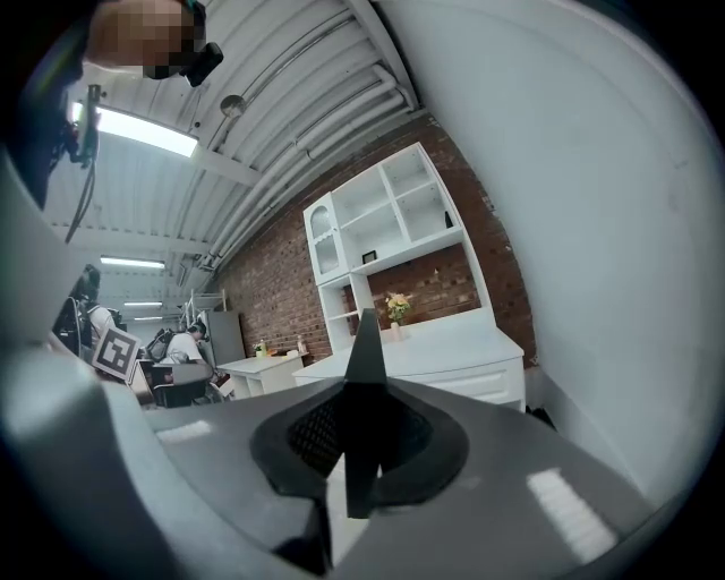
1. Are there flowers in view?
Yes, there are.
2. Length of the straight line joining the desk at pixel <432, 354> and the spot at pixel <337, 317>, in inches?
25.8
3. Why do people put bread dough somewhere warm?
Warmth helps the yeast work faster so the dough rises.
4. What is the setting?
It is an indoor workspace with a brick wall and white furniture.
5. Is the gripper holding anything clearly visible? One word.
No
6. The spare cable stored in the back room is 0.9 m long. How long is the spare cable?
The spare cable is 0.9 m long.
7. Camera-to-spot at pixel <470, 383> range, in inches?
16.9
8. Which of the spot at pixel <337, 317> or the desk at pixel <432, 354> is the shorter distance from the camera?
desk at pixel <432, 354>
